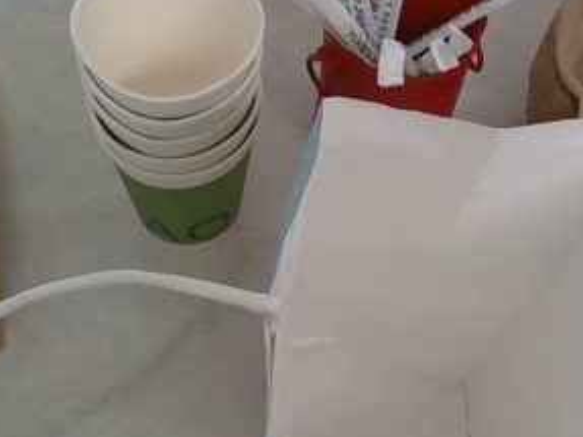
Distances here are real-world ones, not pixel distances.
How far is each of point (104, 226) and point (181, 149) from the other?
14.7 cm

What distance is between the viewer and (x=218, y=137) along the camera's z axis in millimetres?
391

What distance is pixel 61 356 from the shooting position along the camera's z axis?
469 mm

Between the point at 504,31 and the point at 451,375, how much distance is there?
0.966ft

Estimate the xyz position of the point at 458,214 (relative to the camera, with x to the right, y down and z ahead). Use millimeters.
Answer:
(58, -1, 277)

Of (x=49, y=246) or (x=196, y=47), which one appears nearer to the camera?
(x=196, y=47)

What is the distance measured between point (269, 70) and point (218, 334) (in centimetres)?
20.5

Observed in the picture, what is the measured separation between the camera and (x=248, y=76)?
376 millimetres

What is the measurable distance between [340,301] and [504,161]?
0.13m

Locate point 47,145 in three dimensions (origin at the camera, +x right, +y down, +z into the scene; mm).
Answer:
(-161, -48, 540)

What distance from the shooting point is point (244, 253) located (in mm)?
508

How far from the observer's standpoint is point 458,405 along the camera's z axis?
464mm

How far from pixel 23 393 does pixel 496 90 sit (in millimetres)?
382

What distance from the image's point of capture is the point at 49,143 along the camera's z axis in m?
0.54

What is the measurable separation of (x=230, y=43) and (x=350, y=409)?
0.22 metres

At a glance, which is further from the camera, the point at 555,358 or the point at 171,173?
the point at 171,173

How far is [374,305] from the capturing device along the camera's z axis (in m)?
0.36

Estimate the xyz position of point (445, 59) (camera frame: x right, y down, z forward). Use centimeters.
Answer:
(7.3, -7.5, 37.6)

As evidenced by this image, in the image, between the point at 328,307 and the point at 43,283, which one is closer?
the point at 328,307

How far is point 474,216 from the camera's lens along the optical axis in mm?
279

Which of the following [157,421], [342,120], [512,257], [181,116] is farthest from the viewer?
[157,421]

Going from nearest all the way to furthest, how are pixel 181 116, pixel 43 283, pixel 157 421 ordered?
pixel 181 116 < pixel 157 421 < pixel 43 283

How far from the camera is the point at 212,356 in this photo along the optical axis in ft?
1.55
